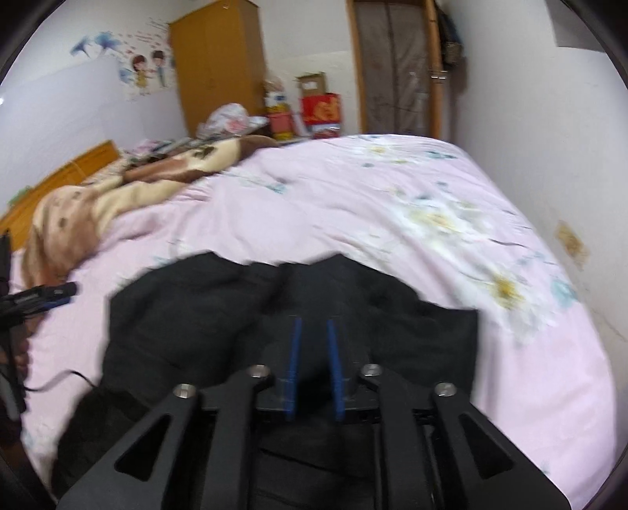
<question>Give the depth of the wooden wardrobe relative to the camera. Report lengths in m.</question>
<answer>1.55 m.</answer>
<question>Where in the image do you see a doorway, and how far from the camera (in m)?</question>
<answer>[397, 67], 1.91 m</answer>
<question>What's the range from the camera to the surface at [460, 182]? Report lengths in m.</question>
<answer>0.48 m.</answer>
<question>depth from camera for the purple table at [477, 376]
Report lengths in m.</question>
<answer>I don't see any purple table in this image.</answer>
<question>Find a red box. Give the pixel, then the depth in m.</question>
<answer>[320, 110], 2.09 m</answer>
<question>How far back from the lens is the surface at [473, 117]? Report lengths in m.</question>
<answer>1.42 m.</answer>
